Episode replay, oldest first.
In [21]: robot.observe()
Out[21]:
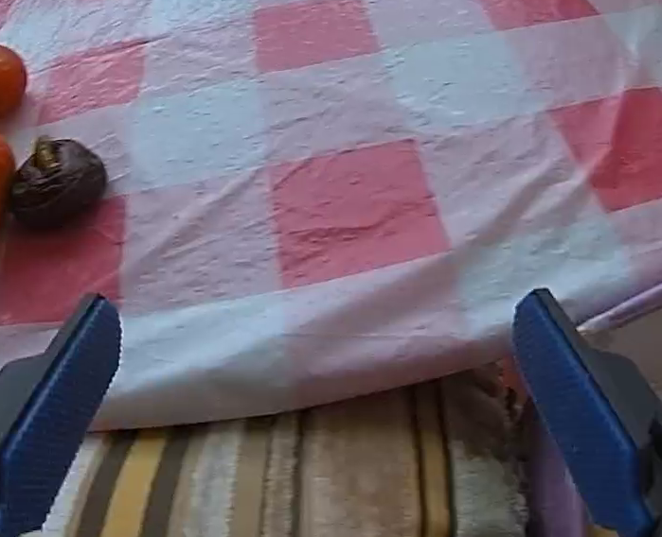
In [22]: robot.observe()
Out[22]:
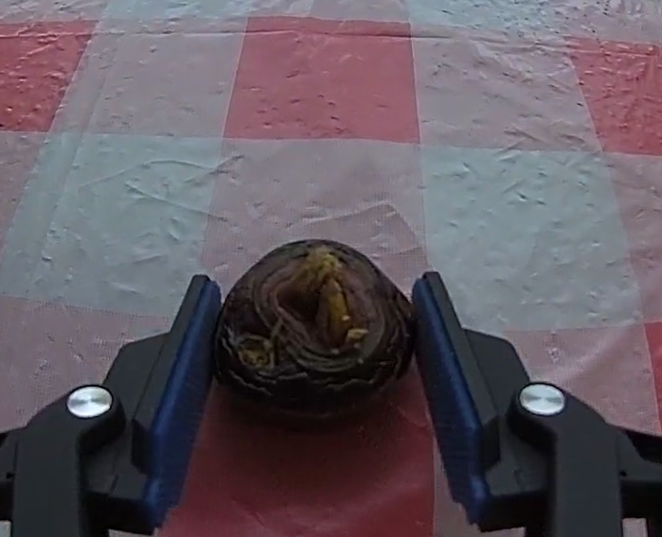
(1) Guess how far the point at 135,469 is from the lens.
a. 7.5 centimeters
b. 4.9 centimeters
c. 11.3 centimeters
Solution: a
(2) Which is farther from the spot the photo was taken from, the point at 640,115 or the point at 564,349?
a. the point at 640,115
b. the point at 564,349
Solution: a
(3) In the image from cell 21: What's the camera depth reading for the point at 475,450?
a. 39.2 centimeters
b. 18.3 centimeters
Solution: b
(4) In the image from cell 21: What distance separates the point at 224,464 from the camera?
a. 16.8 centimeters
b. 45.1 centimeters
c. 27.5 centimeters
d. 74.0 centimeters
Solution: a
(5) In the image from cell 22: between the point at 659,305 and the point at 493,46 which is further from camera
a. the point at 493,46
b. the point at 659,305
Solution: a
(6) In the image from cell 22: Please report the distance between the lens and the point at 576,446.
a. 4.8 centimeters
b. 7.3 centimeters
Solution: b
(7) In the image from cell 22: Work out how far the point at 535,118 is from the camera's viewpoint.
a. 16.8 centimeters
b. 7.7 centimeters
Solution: a
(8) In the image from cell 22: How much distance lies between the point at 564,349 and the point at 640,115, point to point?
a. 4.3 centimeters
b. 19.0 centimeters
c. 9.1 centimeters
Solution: c
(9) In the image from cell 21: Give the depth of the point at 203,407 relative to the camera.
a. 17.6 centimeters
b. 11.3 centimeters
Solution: a
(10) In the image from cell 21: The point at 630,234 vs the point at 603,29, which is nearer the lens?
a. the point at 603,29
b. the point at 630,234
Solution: b
